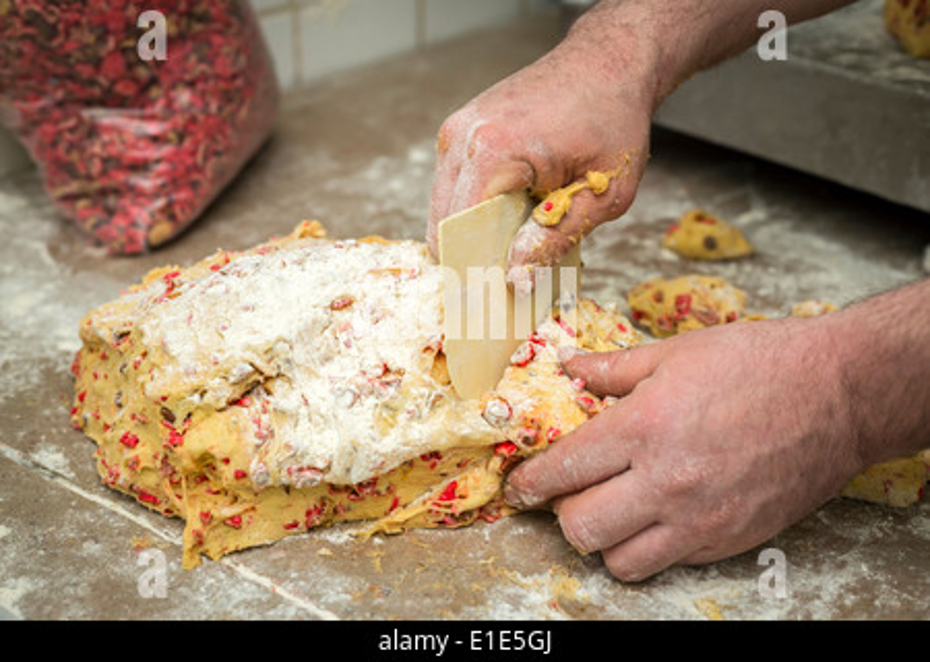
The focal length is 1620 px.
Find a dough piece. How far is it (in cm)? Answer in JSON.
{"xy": [304, 394], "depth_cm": 84.7}
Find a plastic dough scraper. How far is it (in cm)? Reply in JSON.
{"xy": [488, 292], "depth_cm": 84.9}
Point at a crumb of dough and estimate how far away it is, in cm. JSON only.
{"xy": [685, 303], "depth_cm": 101.7}
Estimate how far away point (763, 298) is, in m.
1.090
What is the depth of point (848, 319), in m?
0.795
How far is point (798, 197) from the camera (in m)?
1.254
